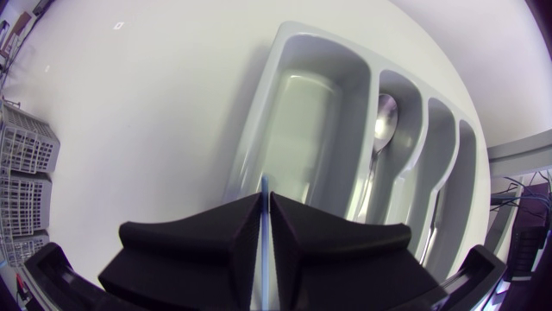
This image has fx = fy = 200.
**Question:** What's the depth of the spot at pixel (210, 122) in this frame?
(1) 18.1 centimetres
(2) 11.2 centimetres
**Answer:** 1

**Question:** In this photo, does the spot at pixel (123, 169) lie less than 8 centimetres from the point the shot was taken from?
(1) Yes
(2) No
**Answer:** 2

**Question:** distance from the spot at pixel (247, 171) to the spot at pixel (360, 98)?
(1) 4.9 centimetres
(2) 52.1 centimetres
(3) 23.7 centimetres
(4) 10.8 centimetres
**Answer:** 4

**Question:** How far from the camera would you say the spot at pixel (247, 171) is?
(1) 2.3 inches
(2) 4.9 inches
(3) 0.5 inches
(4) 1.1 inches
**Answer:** 2

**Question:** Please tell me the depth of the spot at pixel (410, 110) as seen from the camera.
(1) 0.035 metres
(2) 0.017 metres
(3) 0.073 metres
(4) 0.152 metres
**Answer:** 4

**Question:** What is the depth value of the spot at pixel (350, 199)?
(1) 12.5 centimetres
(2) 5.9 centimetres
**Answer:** 1

